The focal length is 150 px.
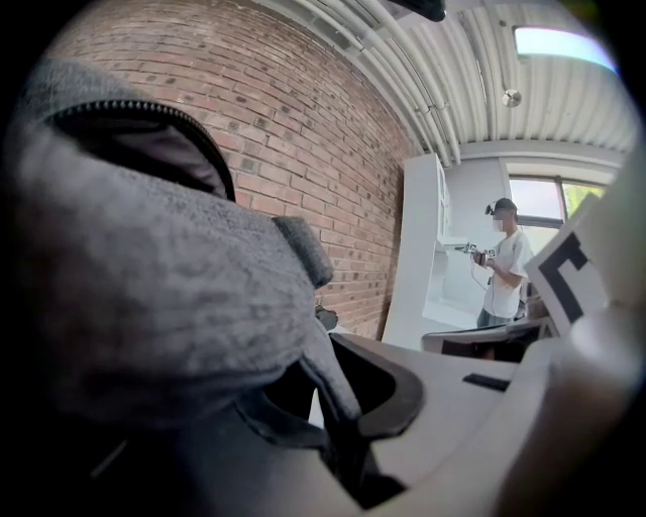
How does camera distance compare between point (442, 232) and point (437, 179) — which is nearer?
point (437, 179)

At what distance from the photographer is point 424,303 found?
87.0cm

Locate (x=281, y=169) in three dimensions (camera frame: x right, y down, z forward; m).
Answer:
(-0.145, -0.320, 0.487)

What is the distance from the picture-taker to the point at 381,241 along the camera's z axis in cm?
97.1

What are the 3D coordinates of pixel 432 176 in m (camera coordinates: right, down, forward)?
(0.771, -0.579, 0.849)

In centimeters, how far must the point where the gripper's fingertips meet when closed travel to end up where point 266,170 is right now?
53.2

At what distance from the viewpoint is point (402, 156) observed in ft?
3.69

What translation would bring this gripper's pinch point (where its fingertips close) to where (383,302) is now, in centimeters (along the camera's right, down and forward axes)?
(46.7, 28.6, 100.4)

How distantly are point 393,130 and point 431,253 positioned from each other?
3.552 feet

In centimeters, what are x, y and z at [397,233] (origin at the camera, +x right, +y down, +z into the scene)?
(60.0, -20.2, 113.5)

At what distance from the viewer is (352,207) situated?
29.62 inches

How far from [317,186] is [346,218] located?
22.1cm

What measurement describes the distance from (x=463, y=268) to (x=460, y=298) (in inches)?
14.45

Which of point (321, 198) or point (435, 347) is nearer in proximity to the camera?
point (435, 347)

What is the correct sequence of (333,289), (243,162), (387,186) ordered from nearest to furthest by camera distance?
1. (243,162)
2. (333,289)
3. (387,186)

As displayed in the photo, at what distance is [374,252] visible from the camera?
0.94 m

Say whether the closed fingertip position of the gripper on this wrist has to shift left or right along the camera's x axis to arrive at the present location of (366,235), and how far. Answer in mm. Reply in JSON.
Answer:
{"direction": "right", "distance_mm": 253}

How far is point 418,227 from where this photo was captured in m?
0.93

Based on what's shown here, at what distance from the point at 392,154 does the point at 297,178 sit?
3.094 feet

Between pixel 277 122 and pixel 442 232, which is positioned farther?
pixel 442 232

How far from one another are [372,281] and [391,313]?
0.33 meters

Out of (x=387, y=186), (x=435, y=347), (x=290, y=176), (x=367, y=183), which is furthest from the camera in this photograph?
(x=387, y=186)

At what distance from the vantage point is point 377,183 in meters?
0.88

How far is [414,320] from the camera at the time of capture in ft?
2.97

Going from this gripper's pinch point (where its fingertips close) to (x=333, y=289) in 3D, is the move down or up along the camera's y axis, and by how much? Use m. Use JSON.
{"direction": "down", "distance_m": 0.095}

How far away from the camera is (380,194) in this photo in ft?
3.00

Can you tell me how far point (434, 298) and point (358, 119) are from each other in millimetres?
1680
